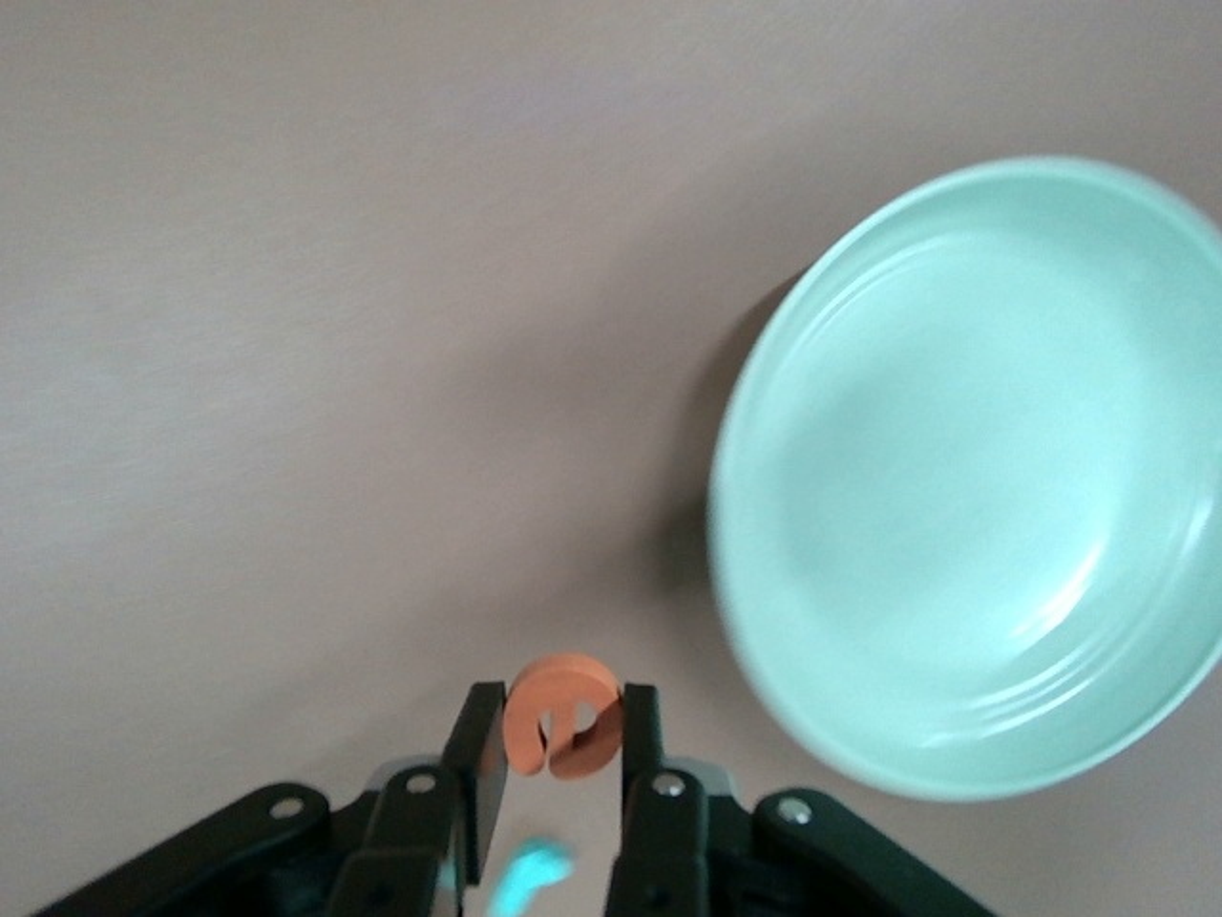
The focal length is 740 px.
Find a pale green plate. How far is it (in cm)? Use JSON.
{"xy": [969, 463], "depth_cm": 24.4}
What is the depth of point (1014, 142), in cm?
23.7
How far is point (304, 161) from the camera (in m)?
0.204
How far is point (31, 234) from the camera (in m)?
0.196
